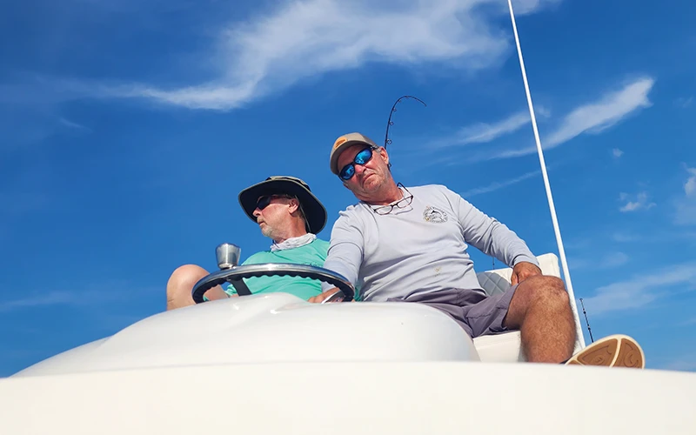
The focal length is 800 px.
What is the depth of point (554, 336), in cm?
207.3
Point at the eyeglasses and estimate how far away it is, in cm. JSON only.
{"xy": [396, 204], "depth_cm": 283.6}
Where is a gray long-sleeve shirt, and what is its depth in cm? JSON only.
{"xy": [418, 245], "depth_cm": 263.3}
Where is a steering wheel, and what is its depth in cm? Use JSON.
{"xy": [273, 271], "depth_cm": 170.0}
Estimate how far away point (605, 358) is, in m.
1.755
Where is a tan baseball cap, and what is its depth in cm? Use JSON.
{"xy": [345, 144], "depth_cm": 287.7}
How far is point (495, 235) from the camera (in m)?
2.804
